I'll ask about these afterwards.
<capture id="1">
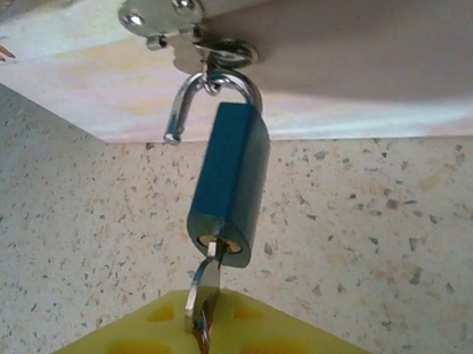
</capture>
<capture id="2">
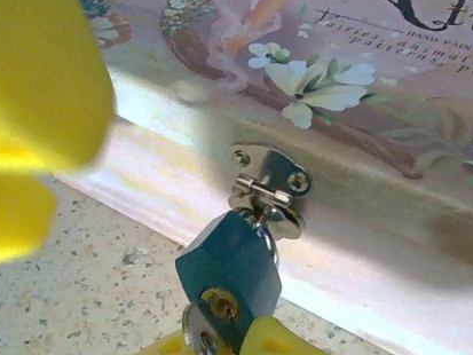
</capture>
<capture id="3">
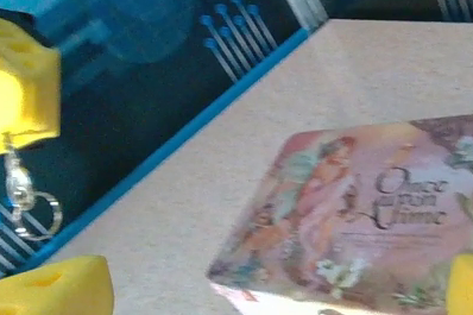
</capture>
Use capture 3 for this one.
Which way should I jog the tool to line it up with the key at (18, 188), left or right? left
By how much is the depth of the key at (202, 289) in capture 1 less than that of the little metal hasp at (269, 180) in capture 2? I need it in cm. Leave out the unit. 3.3
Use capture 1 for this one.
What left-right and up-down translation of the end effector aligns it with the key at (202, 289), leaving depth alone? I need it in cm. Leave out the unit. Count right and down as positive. (-0.1, -1.5)
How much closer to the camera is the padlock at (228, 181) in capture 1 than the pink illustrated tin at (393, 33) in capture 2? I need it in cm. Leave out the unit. 4.7
